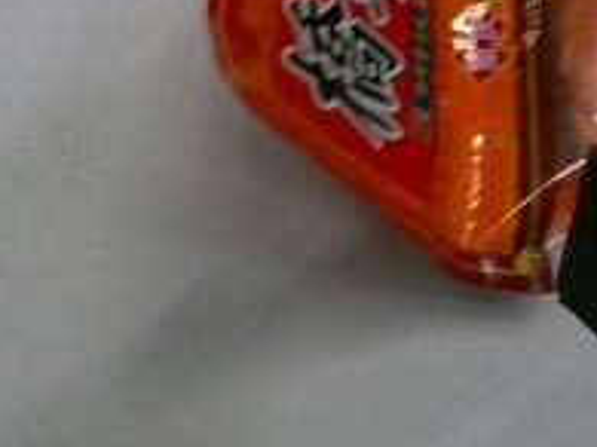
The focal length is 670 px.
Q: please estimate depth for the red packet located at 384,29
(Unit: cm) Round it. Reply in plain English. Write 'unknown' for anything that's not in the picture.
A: About 15 centimetres from the camera.
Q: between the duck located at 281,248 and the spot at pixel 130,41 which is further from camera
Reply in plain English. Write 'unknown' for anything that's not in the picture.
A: unknown
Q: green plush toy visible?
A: no
